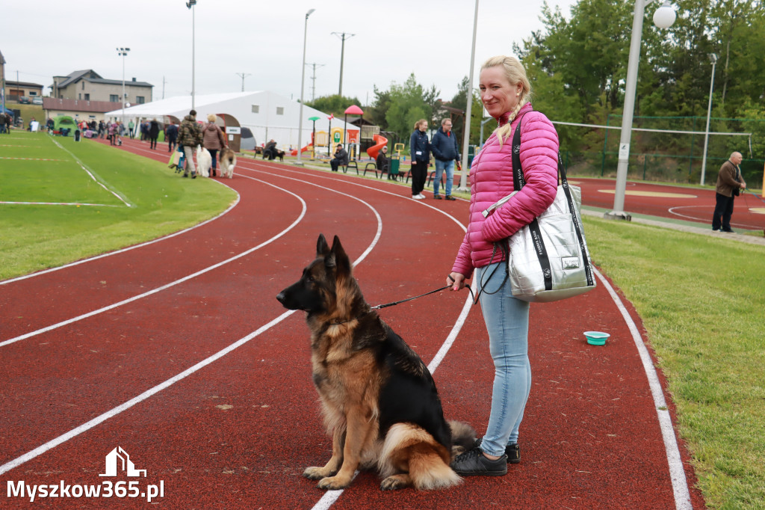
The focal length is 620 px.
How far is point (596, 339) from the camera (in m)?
6.459
